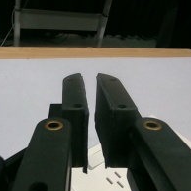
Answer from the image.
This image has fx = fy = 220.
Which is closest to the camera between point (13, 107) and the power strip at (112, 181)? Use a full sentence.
Depth-wise, of point (13, 107) and the power strip at (112, 181), the nearer is the power strip at (112, 181).

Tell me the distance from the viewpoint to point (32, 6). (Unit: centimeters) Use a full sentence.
From the viewpoint of this photo, point (32, 6) is 205.4 centimeters away.

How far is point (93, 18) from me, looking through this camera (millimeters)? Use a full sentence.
From where the picture was taken, point (93, 18) is about 2085 millimeters away.

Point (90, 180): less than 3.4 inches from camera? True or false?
false

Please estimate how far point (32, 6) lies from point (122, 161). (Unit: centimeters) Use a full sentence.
As the crow flies, point (32, 6) to point (122, 161) is 224.7 centimeters.

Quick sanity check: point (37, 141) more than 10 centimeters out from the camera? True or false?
false

